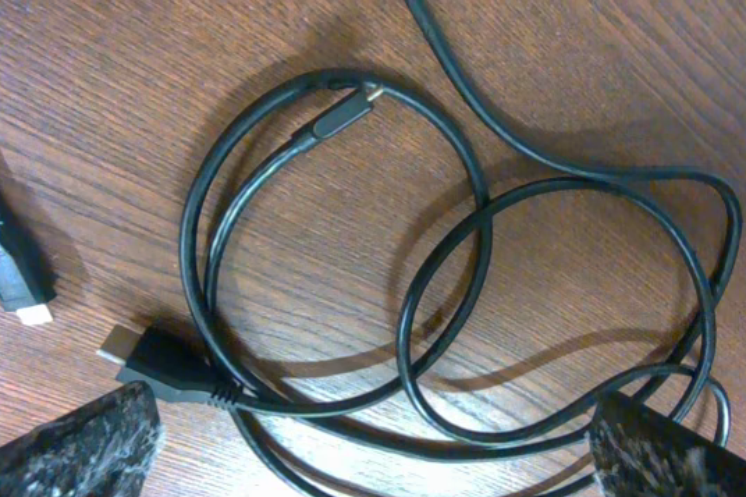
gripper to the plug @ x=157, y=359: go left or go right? I'd say left.
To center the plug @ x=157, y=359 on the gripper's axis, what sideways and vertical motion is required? Go 7.9 centimetres left and 3.2 centimetres down.
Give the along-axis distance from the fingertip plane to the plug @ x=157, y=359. Around 5.5 centimetres forward.
